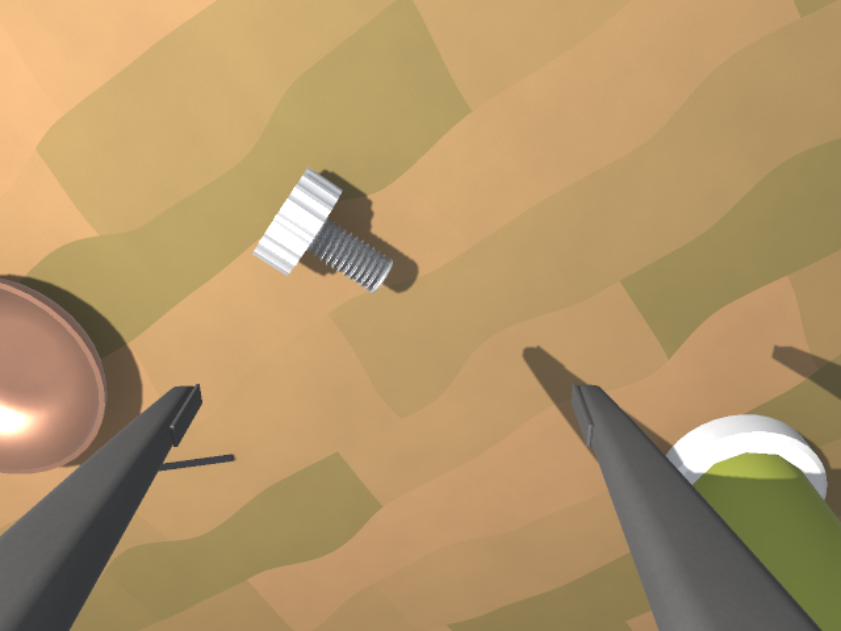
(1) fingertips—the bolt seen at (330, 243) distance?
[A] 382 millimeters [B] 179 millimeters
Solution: B
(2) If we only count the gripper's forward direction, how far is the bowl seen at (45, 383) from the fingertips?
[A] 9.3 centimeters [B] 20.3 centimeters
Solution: B
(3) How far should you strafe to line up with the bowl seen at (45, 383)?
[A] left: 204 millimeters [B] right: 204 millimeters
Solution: A
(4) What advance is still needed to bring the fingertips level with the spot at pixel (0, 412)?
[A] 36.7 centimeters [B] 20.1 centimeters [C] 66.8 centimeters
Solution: B
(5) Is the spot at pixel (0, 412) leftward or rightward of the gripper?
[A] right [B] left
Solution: B
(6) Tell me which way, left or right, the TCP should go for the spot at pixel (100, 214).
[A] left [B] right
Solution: A
